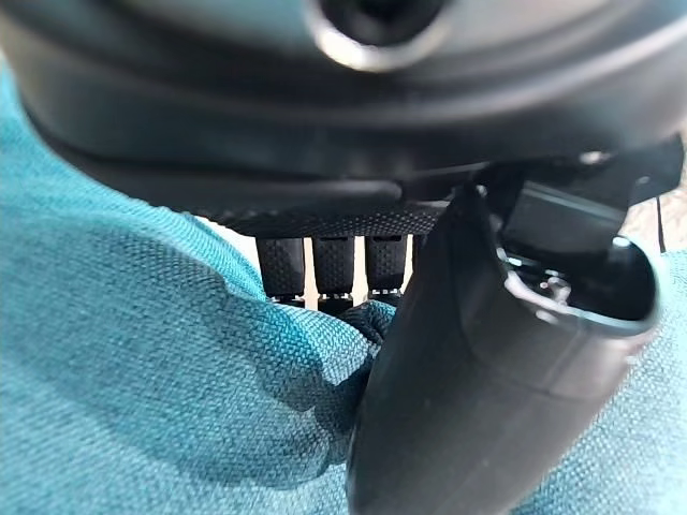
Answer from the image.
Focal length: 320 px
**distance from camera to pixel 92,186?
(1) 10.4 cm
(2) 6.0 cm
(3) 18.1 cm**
(1) 10.4 cm

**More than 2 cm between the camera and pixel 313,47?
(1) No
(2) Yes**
(2) Yes

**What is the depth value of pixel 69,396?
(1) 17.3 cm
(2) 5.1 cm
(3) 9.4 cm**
(3) 9.4 cm

